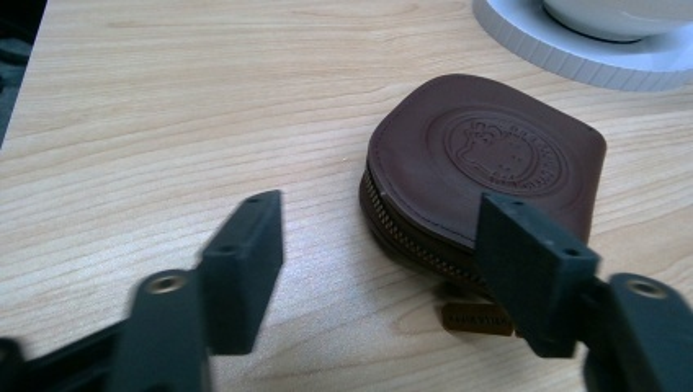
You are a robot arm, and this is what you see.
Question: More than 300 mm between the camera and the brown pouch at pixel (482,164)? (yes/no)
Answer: no

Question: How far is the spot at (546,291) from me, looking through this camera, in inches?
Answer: about 3 in

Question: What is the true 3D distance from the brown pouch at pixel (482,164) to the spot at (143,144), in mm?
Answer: about 150 mm

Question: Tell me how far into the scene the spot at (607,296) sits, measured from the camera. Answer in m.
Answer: about 0.06 m

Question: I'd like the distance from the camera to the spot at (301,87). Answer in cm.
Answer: about 20 cm

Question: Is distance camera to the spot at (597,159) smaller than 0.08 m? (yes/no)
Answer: no

